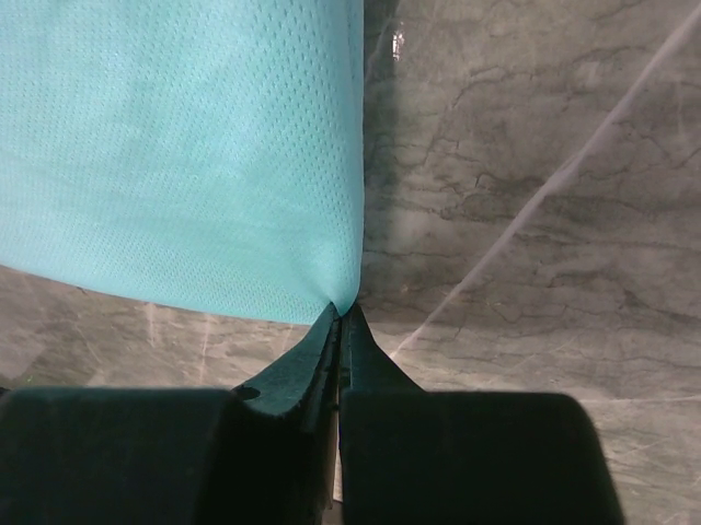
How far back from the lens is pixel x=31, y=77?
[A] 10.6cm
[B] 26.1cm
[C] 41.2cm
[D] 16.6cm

[A] 10.6cm

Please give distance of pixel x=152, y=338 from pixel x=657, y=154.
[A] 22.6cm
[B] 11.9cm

[A] 22.6cm

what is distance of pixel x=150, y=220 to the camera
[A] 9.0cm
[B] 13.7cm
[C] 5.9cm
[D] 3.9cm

[B] 13.7cm

